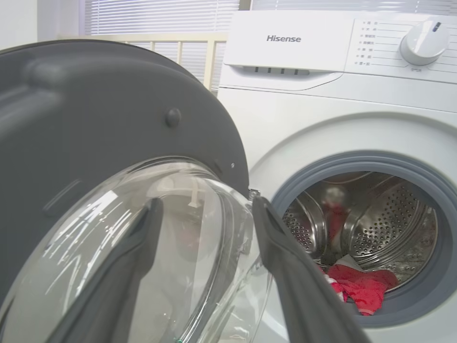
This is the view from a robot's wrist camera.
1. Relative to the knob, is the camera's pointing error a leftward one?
Yes.
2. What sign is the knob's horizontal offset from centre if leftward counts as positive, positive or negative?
Negative.
